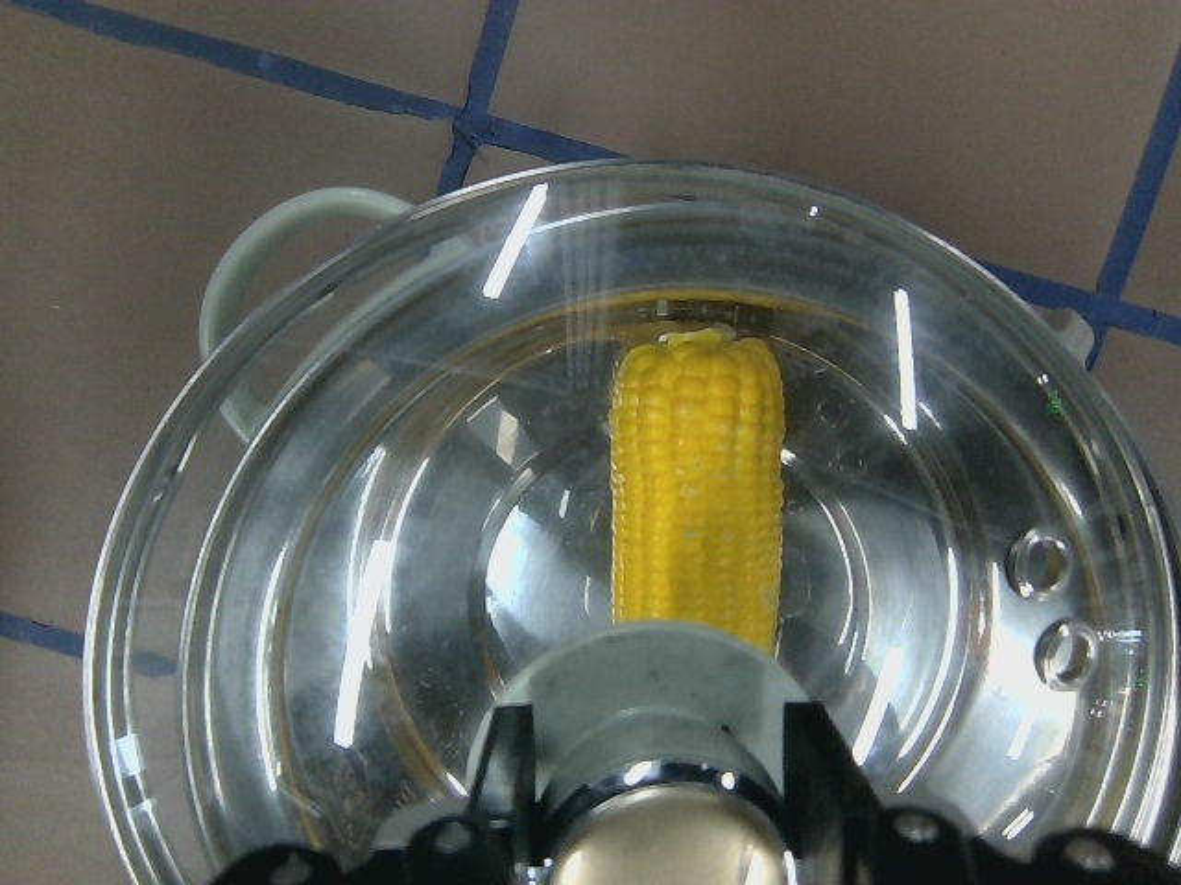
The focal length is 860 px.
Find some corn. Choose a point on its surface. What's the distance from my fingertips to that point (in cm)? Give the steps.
Where the fingertips would meet: at (657, 751), depth ~ 16.0 cm
Corn: at (700, 461), depth ~ 22.7 cm
Ahead = object depth - fingertip depth = 22.7 - 16.0 = 6.7 cm
Right of the fingertips ~ 1.6 cm
Down from the fingertips ~ -5.3 cm
Straight-line distance = sqrt(ahead**2 + right**2 + down**2) = sqrt(6.7**2 + 1.6**2 + (-5.3)**2) = 8.7 cm
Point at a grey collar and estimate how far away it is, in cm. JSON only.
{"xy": [646, 672], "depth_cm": 15.5}
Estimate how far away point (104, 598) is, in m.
0.188
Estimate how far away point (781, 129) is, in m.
0.308
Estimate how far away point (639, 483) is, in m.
0.235
